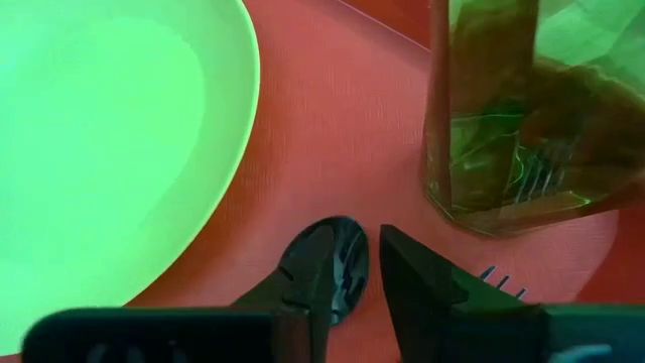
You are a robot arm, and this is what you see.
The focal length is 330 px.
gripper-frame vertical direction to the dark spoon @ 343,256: down
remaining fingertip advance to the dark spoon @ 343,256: 2 centimeters
